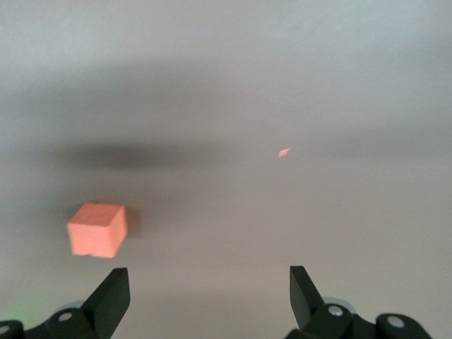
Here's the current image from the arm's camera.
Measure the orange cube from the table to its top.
about 6.1 centimeters
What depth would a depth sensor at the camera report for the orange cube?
about 40.7 centimeters
